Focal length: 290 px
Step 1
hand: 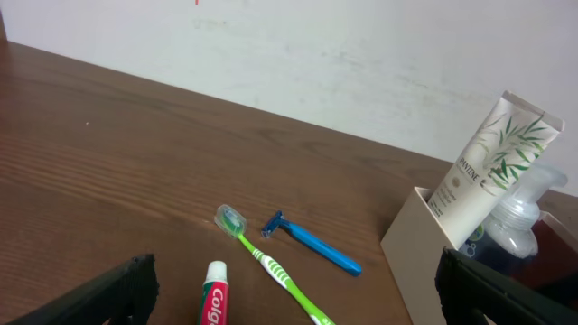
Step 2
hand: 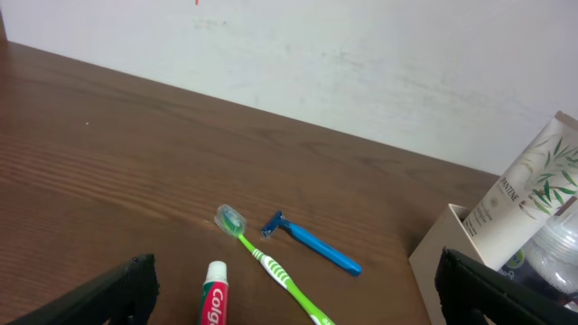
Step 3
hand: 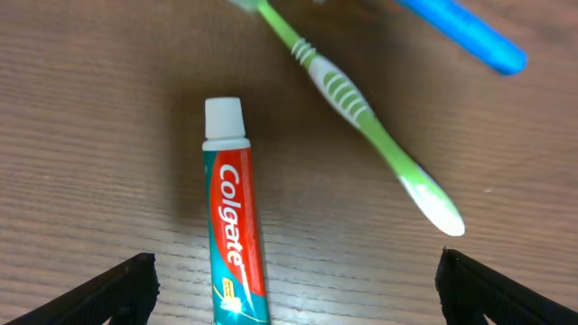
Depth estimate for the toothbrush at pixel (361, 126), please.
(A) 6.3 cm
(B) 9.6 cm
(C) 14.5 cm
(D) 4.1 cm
C
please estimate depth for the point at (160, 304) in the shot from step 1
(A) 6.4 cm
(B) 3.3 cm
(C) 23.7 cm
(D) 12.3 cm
C
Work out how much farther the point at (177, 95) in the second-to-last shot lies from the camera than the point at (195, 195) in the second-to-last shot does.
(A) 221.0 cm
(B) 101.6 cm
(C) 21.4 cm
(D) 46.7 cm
C
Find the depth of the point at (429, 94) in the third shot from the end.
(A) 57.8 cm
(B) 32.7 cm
A
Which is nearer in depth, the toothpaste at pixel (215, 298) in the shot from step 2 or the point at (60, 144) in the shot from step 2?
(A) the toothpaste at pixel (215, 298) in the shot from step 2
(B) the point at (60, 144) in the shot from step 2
A
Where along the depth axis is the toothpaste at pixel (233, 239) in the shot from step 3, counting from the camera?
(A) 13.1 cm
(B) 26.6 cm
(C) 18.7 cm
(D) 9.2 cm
A
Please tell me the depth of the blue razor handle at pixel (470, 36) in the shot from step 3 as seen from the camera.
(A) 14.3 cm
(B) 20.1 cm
A
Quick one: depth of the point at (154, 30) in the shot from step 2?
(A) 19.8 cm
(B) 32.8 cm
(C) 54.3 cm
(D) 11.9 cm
C
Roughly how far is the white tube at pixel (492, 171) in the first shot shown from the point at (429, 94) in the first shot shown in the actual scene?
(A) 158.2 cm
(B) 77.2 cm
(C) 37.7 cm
C
